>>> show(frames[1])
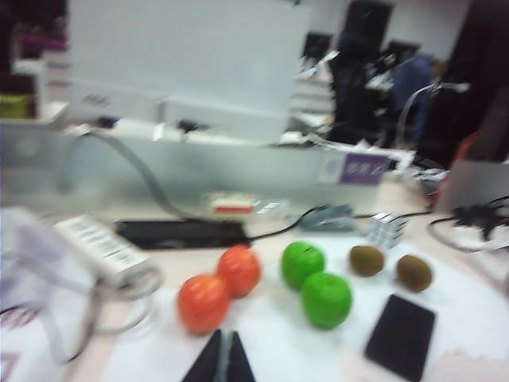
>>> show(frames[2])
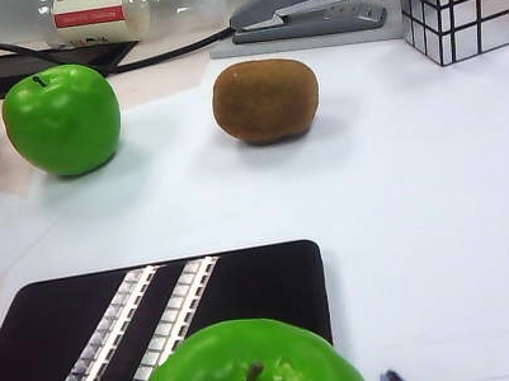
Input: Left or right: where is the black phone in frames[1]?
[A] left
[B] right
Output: B
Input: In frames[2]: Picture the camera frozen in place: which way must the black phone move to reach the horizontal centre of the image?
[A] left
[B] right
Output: B
